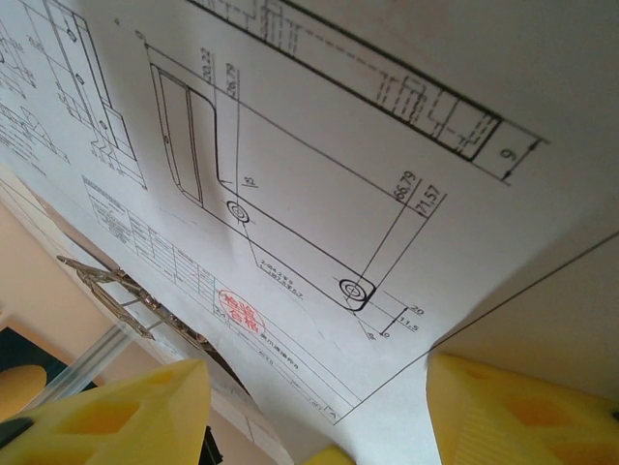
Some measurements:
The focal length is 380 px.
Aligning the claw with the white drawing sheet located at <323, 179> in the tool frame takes 0.001 metres to the right and 0.049 metres up.
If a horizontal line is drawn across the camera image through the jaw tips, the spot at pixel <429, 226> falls above it.
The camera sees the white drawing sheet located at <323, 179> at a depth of 0.073 metres.
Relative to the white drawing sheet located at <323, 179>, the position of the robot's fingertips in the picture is lower.
